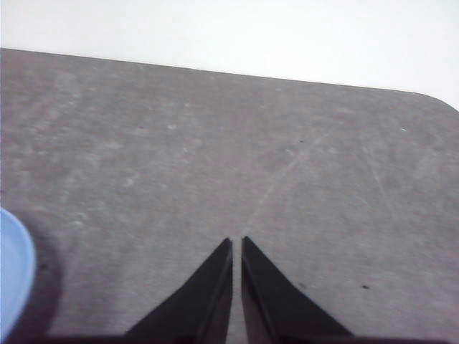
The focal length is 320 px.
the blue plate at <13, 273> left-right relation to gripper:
left
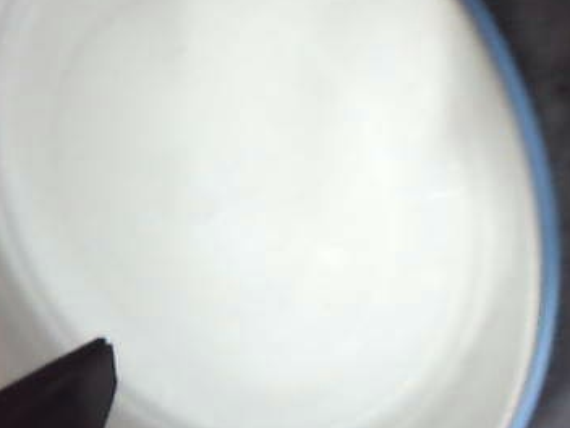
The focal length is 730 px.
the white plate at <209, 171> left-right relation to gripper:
left
